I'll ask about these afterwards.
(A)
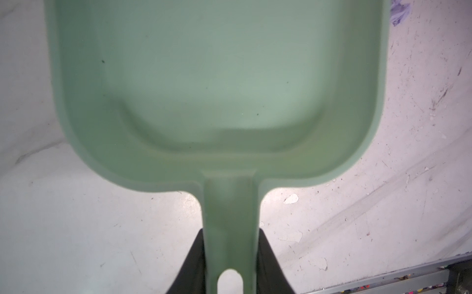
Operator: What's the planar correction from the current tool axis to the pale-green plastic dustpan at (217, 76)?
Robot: Left 0.3 inches, then up 3.1 inches
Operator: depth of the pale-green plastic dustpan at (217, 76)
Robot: 3.7 inches
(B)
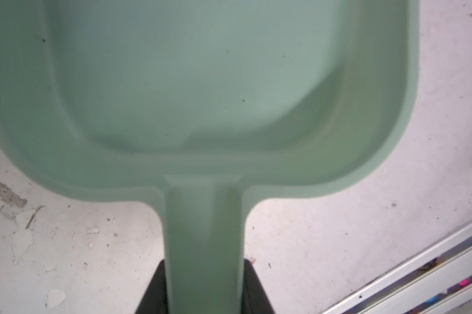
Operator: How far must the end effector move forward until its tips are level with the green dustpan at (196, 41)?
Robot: 1.8 inches
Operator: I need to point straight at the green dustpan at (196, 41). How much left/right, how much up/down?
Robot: Left 0.1 inches, then up 3.0 inches
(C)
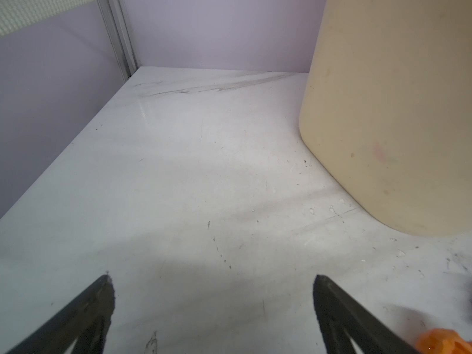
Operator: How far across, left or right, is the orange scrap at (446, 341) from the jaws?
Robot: Right 4.9 inches
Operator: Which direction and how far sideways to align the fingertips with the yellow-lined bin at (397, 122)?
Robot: Right 4.6 inches
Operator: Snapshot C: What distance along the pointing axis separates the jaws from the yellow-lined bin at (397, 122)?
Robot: 2.5 inches
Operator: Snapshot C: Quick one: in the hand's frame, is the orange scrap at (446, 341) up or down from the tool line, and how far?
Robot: Down 1.4 inches
